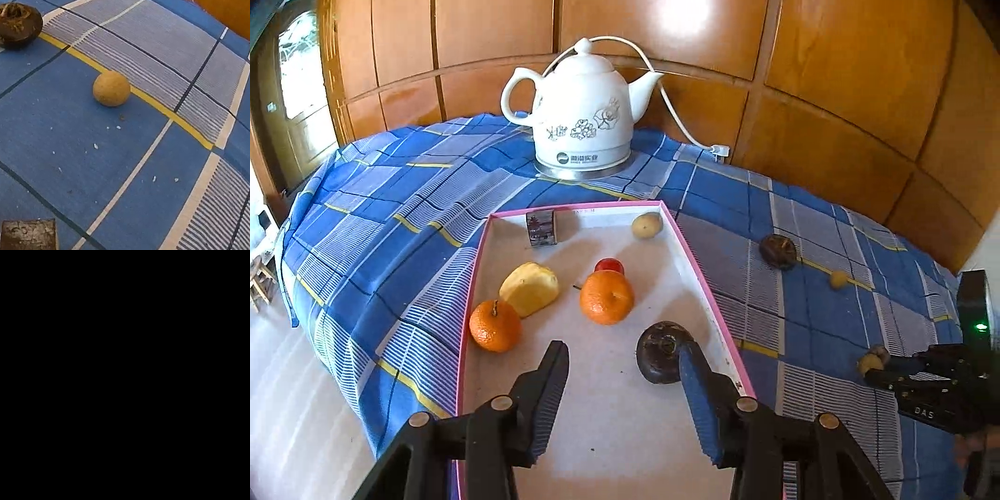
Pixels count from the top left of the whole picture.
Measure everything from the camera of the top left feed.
viewer distance to the tan ball fruit near (111, 89): 18 cm
the spot at (180, 67) observed depth: 25 cm
the spot at (205, 131) vs the spot at (197, 17) nearer: The spot at (205, 131)
the spot at (106, 128) distance to camera: 18 cm
the spot at (22, 171) depth estimate: 14 cm
deeper object, the spot at (218, 46) vs the spot at (167, 87): The spot at (218, 46)
real distance the spot at (180, 67) to the tan ball fruit near (111, 89): 9 cm
